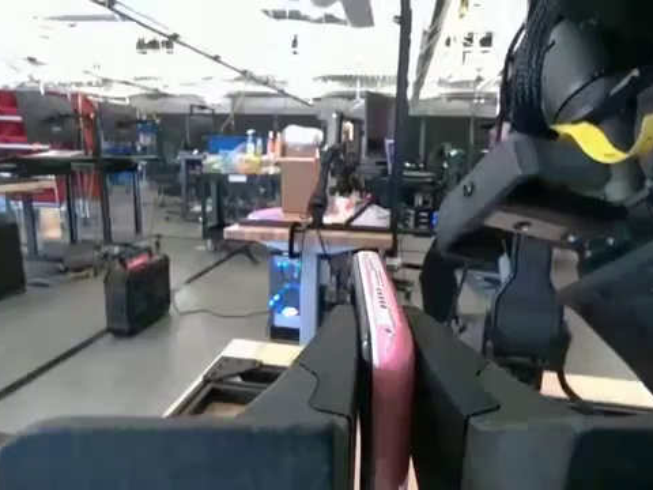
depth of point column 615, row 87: 18 cm
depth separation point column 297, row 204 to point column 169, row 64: 236 cm
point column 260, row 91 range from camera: 483 cm
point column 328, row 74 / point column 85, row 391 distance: 391 cm
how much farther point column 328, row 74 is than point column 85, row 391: 277 cm
